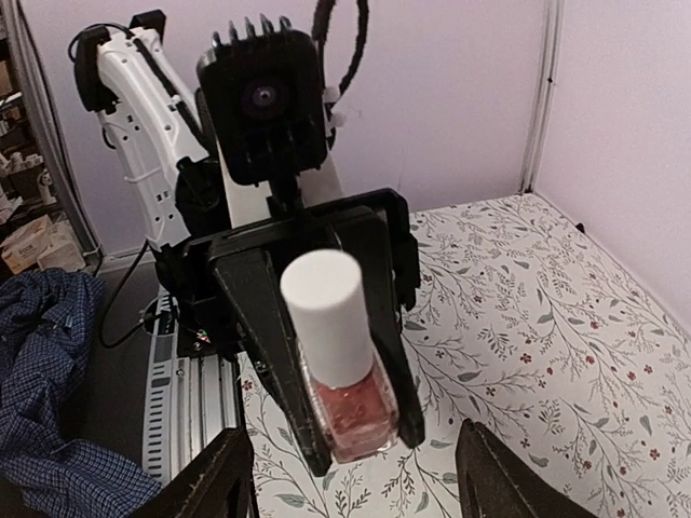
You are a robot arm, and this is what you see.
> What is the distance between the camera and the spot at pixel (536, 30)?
Its depth is about 623 millimetres.
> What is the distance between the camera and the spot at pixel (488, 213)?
Its depth is about 744 millimetres.
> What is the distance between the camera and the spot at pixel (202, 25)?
Its depth is about 488 millimetres.
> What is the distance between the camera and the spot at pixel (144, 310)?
Its depth is about 553 millimetres.
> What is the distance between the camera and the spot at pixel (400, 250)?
Its depth is about 167 millimetres.
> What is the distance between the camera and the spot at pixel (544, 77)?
Its depth is about 681 millimetres.
